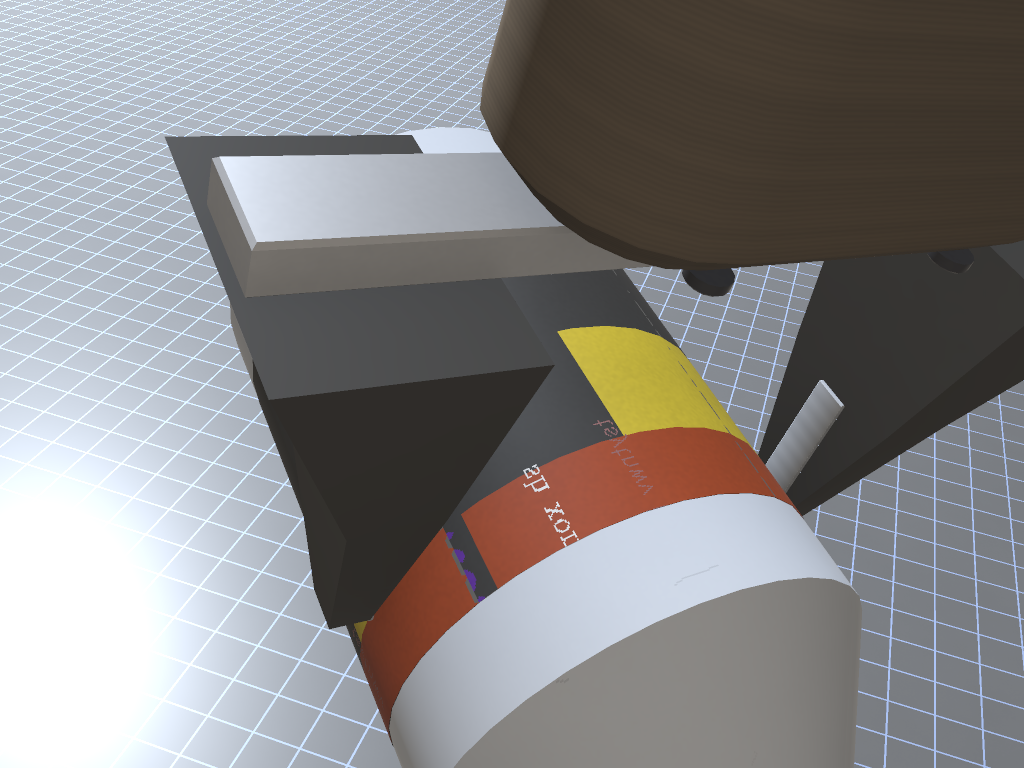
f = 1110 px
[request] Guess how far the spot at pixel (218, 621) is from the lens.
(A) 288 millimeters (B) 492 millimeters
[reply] (B)
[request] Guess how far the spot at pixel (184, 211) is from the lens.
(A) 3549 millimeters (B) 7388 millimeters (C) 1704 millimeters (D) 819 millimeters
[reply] (D)
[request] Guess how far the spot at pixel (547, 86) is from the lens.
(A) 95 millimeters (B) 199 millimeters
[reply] (A)
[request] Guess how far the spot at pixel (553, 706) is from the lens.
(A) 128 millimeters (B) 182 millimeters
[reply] (A)
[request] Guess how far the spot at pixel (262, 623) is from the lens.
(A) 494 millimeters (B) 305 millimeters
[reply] (A)
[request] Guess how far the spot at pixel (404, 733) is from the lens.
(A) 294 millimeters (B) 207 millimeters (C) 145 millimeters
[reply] (C)
